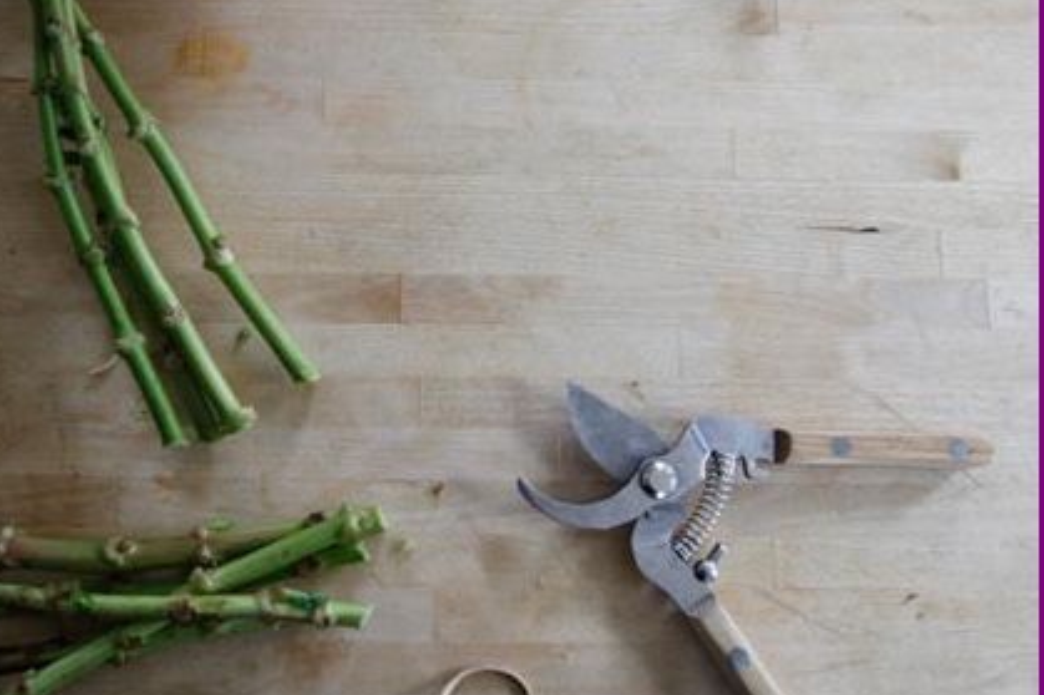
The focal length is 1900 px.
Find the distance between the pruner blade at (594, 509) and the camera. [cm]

77.0

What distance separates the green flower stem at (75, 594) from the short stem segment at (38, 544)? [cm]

2.9

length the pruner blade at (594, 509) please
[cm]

5.4

